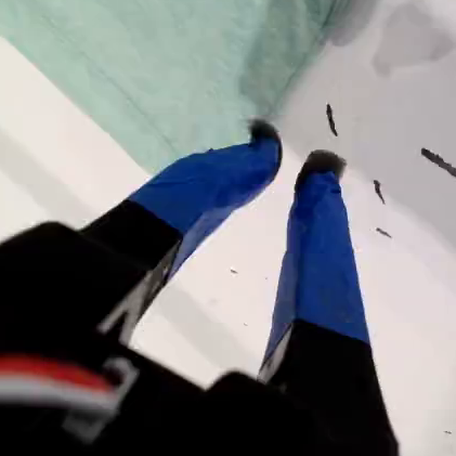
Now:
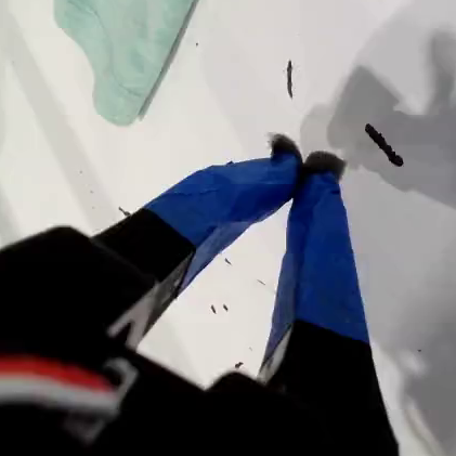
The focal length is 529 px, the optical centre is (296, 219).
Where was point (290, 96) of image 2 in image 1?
[335, 135]
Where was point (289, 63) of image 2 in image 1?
[328, 106]
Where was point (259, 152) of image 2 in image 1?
hidden
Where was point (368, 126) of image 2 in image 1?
[424, 149]
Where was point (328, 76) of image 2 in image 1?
[375, 113]
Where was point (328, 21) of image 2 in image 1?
[364, 67]
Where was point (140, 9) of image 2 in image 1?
[155, 92]
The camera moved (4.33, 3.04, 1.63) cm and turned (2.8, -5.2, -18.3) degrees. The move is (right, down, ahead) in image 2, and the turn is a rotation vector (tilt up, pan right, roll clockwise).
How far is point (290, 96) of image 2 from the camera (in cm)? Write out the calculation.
Same point in image 1: (335, 135)
Lens distortion: small
With the camera's turn undone = (335, 135) rotated by (-2.8, 5.2, 18.3) degrees = (403, 184)
Parallax in x = 403 - 290 = 113 px
Pixels from centre = 403 - 296 = 107 px
Depth = (focal length * move right - pixels from centre * move ahead) / parallax = (529 * 4.33 - 107 * 1.63) / 113 = (2290.57 - 174.41) / 113 = 2116.16 / 113 = 18.7 cm
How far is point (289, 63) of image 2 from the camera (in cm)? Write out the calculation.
Same point in image 1: (328, 106)
Lens distortion: small
With the camera's turn undone = (328, 106) rotated by (-2.8, 5.2, 18.3) degrees = (405, 155)
Parallax in x = 405 - 289 = 116 px
Pixels from centre = 405 - 296 = 109 px
Depth = (focal length * move right - pixels from centre * move ahead) / parallax = (529 * 4.33 - 109 * 1.63) / 116 = (2290.57 - 177.67) / 116 = 2112.9 / 116 = 18.2 cm
